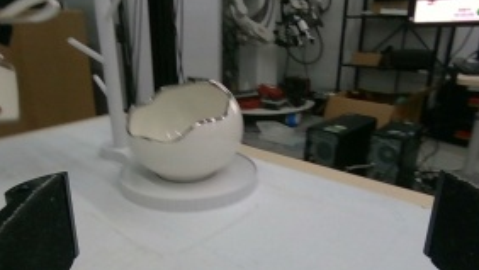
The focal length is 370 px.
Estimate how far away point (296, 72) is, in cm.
351.3
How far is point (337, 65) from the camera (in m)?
3.235
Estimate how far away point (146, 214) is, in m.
0.382
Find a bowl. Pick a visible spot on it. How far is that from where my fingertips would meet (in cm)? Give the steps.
Where the fingertips would meet: pixel (239, 192), depth ≈ 11.2 cm
Bowl: pixel (196, 150), depth ≈ 38.1 cm
Forward = object depth - fingertip depth = 38.1 - 11.2 = 26.9 cm
Right of the fingertips ≈ -2.3 cm
Down from the fingertips ≈ -2.8 cm
Total distance = sqrt(forward^2 + right^2 + down^2) = sqrt(26.9^2 + (-2.3)^2 + (-2.8)^2) = 27.1 cm
